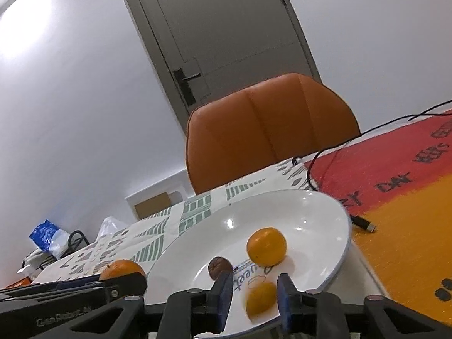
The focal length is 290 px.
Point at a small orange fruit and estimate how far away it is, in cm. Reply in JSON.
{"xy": [267, 243], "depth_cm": 26.1}
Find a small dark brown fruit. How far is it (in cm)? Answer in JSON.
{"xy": [222, 263], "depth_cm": 27.4}
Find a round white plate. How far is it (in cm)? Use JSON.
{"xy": [314, 223], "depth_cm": 27.8}
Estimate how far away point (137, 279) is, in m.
0.181
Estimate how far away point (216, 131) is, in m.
0.746
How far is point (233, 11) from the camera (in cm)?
137.7
